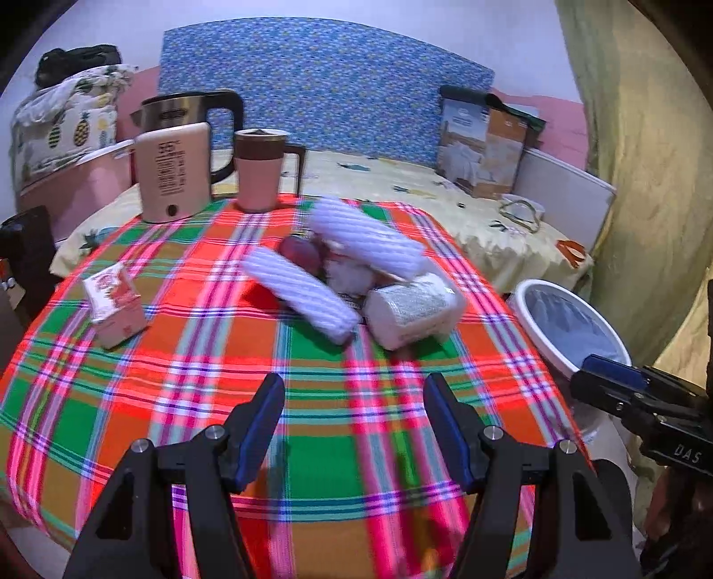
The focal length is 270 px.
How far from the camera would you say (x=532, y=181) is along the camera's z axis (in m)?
1.130

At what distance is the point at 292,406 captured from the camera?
172mm

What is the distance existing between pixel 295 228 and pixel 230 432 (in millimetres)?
347

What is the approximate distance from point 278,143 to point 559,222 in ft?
4.301

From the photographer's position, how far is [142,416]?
0.446 ft

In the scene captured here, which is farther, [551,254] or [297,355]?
[551,254]

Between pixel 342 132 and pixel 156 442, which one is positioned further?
pixel 342 132

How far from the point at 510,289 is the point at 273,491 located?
911 mm

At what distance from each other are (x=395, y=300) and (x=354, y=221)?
3.02 inches

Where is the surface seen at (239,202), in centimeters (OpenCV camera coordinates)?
(-18.9, -17.7, 41.1)

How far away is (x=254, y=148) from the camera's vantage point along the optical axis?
0.347m

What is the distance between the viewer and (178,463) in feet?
0.194

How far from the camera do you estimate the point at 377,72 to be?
106.2 centimetres

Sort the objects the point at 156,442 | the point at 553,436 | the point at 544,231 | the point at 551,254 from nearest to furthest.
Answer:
the point at 156,442 → the point at 553,436 → the point at 551,254 → the point at 544,231

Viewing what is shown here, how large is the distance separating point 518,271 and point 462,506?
83.1cm

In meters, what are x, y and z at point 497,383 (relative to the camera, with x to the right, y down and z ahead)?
(0.128, 0.067, 0.212)

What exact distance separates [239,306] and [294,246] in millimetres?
78

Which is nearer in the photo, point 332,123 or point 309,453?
point 309,453

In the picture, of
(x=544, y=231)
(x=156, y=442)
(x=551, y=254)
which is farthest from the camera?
(x=544, y=231)

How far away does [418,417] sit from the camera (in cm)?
18.0

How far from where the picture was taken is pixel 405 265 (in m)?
0.209

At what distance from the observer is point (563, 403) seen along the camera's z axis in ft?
0.655

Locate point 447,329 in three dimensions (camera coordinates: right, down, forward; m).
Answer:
(0.080, 0.018, 0.222)
